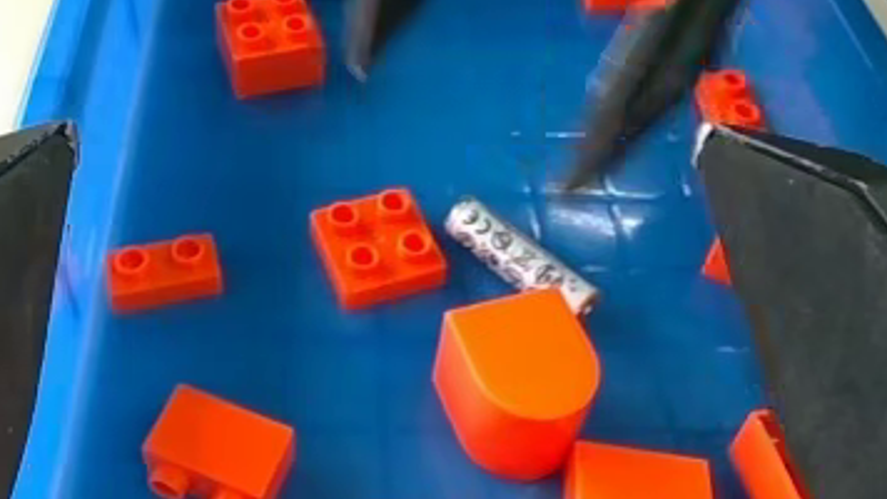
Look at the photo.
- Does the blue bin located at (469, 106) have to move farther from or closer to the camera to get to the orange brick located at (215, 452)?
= closer
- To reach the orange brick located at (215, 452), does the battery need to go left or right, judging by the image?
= left
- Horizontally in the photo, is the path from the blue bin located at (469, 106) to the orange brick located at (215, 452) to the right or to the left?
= left
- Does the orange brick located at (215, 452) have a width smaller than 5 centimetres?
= yes
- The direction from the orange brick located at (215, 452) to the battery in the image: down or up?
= up
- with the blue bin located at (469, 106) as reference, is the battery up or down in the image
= down
